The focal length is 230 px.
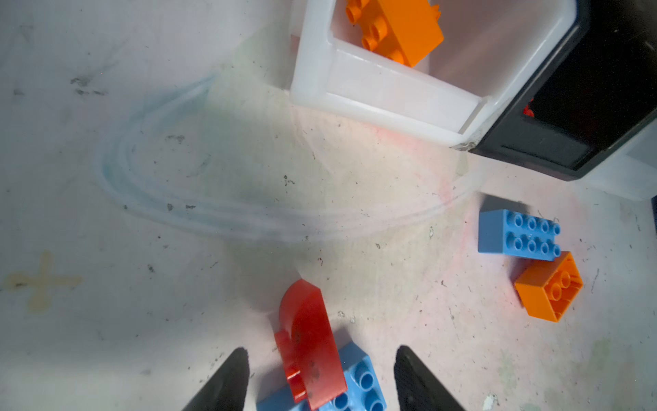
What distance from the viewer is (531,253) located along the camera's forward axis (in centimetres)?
18.1

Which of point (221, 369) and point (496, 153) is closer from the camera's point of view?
point (221, 369)

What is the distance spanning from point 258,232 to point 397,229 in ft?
0.310

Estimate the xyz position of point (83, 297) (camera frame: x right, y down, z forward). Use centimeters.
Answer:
(-10.5, 3.2, 10.1)

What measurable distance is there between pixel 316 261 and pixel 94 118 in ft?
0.418

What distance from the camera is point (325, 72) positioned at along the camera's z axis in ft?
0.346

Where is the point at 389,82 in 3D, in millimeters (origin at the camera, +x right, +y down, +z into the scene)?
(34, -64, 115)

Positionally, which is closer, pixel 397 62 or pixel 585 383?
pixel 397 62

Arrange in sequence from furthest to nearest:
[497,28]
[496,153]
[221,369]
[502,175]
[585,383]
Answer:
[585,383]
[502,175]
[496,153]
[497,28]
[221,369]

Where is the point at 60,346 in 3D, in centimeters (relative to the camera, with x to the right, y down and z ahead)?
(-11.1, 5.0, 9.7)

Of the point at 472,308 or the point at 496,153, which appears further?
the point at 472,308

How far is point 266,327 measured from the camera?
0.127 metres

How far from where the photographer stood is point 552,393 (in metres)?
0.209

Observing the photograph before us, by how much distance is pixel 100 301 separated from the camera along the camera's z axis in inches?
4.05

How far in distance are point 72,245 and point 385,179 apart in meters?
0.169

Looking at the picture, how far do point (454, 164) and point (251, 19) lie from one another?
170mm

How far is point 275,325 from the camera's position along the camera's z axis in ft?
0.421

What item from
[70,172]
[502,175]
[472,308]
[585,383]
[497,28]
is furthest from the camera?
[585,383]

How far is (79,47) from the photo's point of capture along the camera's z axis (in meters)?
0.107

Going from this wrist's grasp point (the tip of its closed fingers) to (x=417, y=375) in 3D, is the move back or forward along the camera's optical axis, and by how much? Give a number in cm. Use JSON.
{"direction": "back", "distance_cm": 2.1}

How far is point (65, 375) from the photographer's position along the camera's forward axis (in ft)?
0.319

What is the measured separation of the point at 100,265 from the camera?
10.4 centimetres

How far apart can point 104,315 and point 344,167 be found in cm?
14.1

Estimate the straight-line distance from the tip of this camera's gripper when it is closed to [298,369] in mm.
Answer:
23

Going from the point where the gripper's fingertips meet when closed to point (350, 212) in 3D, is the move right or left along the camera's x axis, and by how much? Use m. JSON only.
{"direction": "right", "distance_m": 0.019}

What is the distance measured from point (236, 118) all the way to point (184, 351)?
0.116m

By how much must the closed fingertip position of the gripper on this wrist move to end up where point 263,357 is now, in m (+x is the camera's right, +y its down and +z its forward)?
(-0.031, 0.019, 0.030)
